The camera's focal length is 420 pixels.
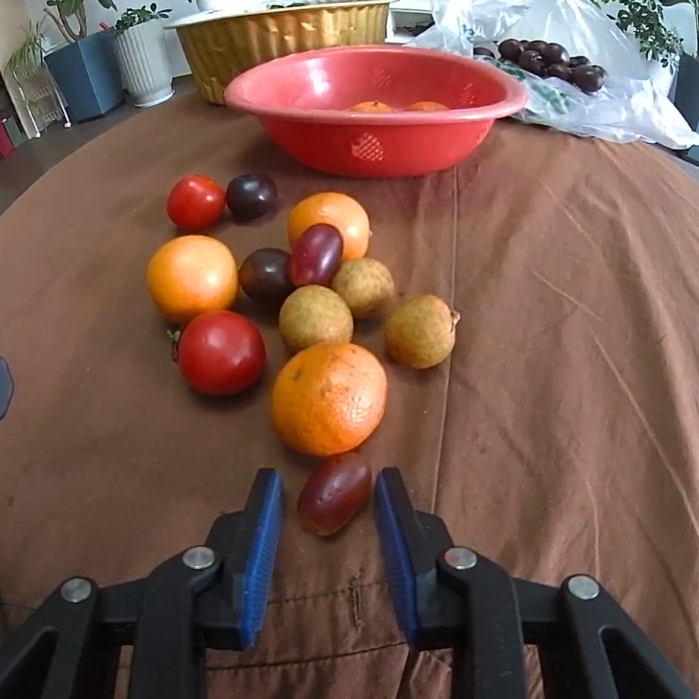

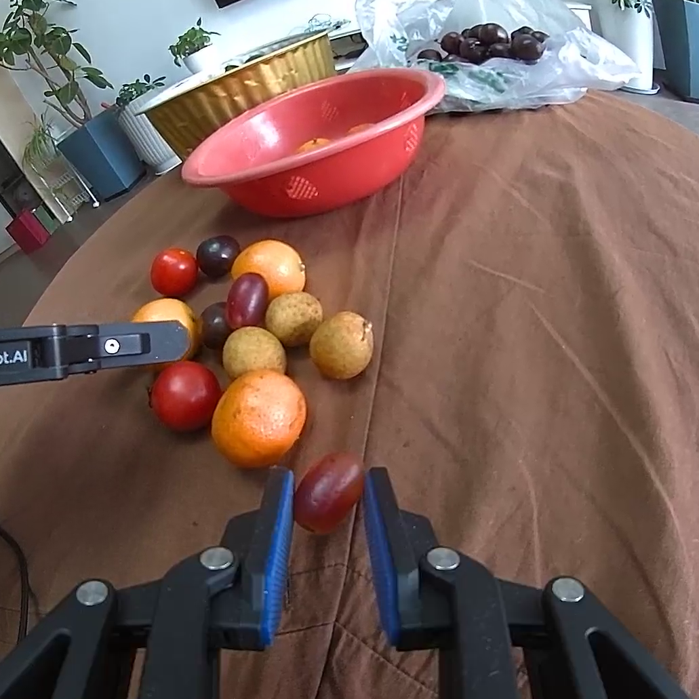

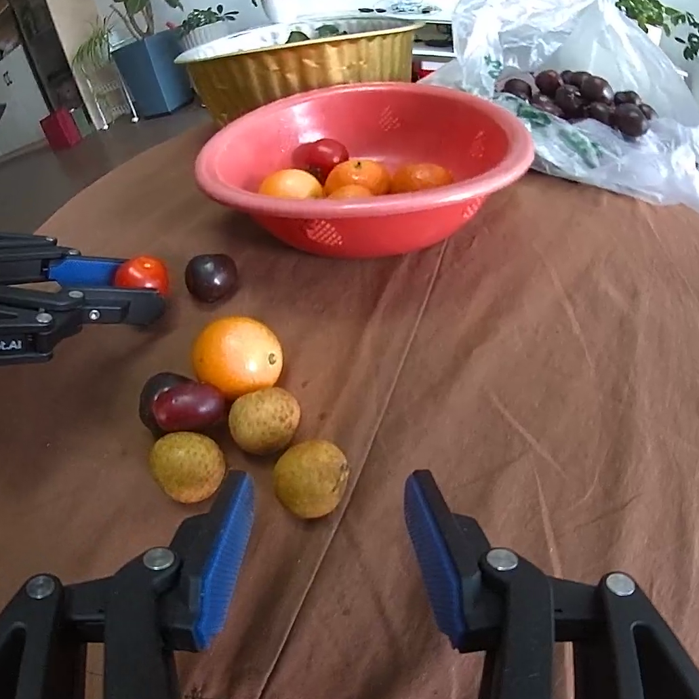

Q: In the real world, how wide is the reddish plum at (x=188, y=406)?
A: 1.8 cm.
